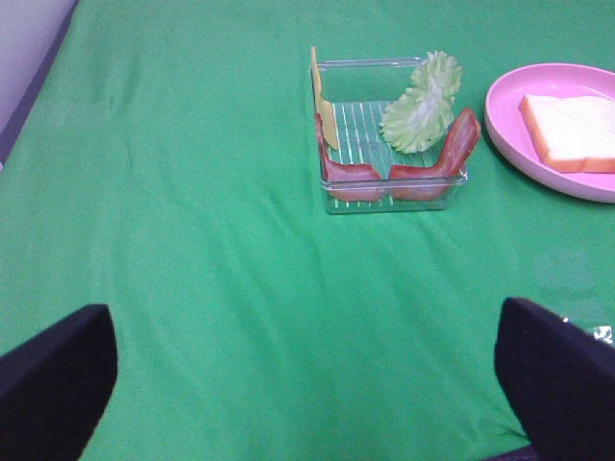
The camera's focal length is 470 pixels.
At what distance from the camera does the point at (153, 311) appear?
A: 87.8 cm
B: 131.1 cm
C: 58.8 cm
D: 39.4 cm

D

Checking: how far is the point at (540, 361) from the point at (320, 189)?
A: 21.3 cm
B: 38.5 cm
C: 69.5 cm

B

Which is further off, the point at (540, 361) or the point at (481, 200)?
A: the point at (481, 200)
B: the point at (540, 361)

A

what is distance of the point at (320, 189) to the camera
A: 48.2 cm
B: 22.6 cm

A

